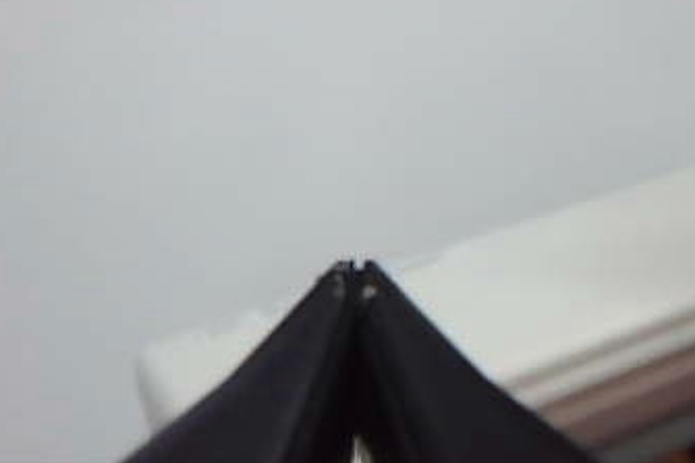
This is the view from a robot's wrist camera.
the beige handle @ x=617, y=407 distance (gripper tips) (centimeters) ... 18.2
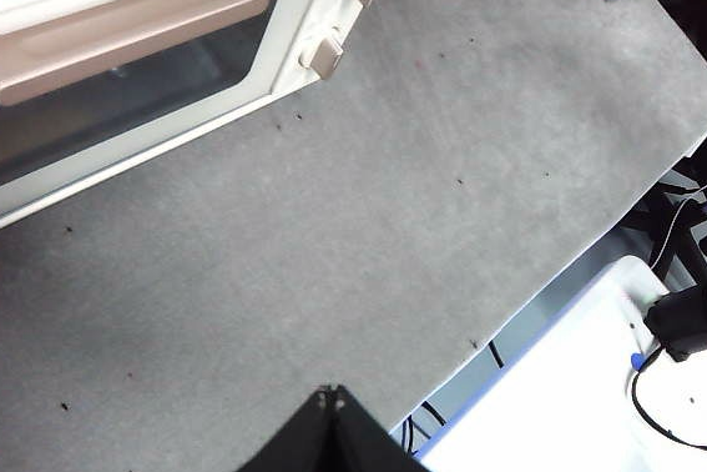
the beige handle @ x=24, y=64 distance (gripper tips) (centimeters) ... 18.9
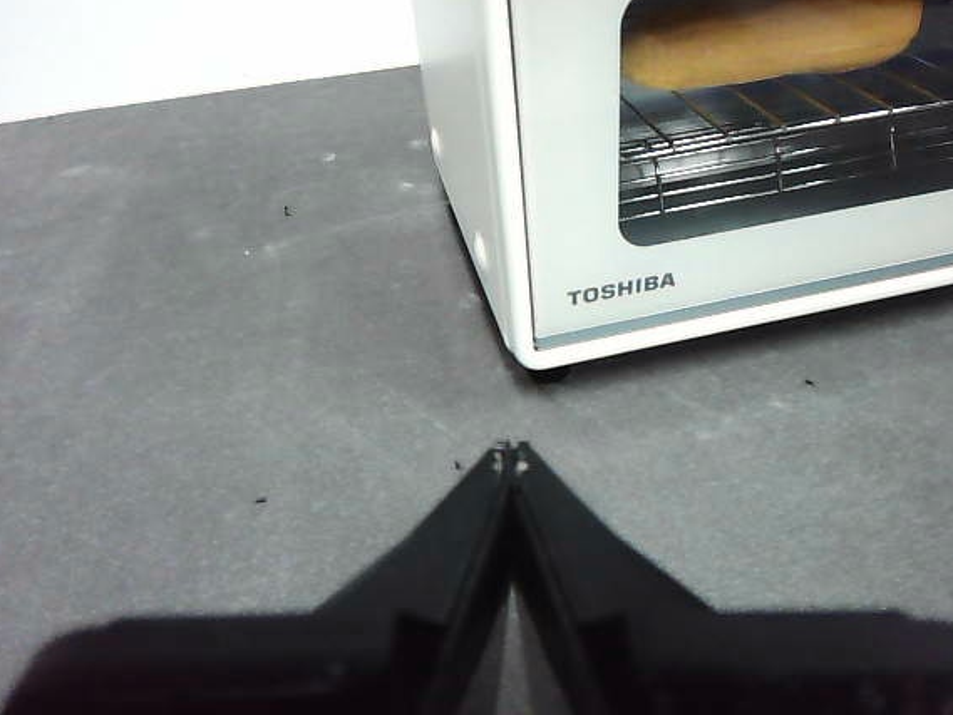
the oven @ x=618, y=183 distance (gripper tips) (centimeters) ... 15.6
